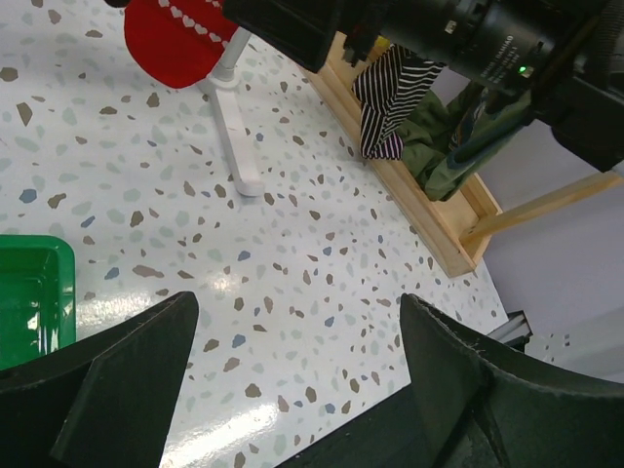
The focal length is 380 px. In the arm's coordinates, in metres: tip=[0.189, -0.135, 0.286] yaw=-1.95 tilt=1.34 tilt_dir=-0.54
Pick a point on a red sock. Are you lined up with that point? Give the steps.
Red sock: pixel (176, 38)
Where the gripper would land if lowered vertically: (137, 368)
Gap right in the image ≈ -0.051 m, ignoring height (the point only appears right of the landing spot because of the viewpoint)
Gap up in the image ≈ 0.240 m
Image right, in the arm's axes = (cos(yaw), sin(yaw)) = (cos(-1.95), sin(-1.95)) = (-0.370, -0.929)
Image up, in the arm's axes = (-sin(yaw), cos(yaw)) = (0.929, -0.370)
Move = gap right × image right + gap up × image up = -0.051 × (-0.370, -0.929) + 0.240 × (0.929, -0.370) = (0.242, -0.041) m
Goal = tip + move = (0.189, -0.135) + (0.242, -0.041) = (0.431, -0.176) m
Length of the move = √(0.242² + (-0.041)²) = 0.245 m
Lined up (within 0.02 m)? 0.245 ≥ 0.02, so no
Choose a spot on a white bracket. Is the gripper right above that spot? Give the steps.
White bracket: pixel (219, 85)
Where the gripper would land if lowered vertically: (137, 368)
Gap right in the image ≈ 0.031 m
Gap up in the image ≈ 0.363 m
Image right, in the arm's axes = (cos(yaw), sin(yaw)) = (cos(-1.95), sin(-1.95)) = (-0.370, -0.929)
Image up, in the arm's axes = (-sin(yaw), cos(yaw)) = (0.929, -0.370)
Move = gap right × image right + gap up × image up = 0.031 × (-0.370, -0.929) + 0.363 × (0.929, -0.370) = (0.326, -0.163) m
Goal = tip + move = (0.189, -0.135) + (0.326, -0.163) = (0.515, -0.298) m
Length of the move = √(0.326² + (-0.163)²) = 0.364 m
Lined up (within 0.02 m)? 0.364 ≥ 0.02, so no
